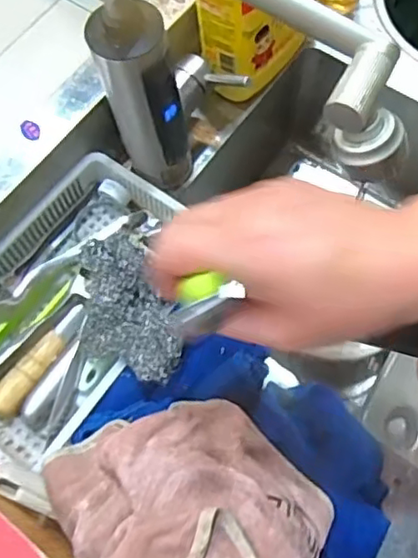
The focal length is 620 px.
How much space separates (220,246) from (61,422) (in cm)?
27.0

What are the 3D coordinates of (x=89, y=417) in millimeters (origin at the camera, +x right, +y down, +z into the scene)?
(-86, 97, 472)

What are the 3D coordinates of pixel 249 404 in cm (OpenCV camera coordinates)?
(2.9, 8.7, 45.7)

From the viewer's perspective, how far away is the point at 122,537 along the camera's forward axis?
1.216 feet

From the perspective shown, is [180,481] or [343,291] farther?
[180,481]

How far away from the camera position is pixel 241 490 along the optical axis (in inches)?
14.97

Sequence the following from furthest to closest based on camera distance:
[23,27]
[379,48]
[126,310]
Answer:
1. [23,27]
2. [126,310]
3. [379,48]

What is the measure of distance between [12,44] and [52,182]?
4.263ft

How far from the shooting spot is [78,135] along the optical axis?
54.3 cm

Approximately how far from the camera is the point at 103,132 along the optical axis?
0.56m

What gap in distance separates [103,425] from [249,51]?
13.35 inches

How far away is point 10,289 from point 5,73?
133.7 cm

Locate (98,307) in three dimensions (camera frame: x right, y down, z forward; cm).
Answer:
(-8.2, 2.0, 47.7)

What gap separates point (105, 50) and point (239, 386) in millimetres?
255

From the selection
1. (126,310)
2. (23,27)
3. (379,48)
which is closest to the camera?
(379,48)

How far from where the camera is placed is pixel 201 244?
287mm

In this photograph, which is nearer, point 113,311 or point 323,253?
point 323,253

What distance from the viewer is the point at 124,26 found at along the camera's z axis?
1.346 feet

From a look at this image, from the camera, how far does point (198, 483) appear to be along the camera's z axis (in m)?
0.38

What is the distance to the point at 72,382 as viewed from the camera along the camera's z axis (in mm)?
497

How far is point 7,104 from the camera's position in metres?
1.68

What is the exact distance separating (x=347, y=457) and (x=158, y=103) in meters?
0.31

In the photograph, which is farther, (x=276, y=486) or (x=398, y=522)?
(x=398, y=522)
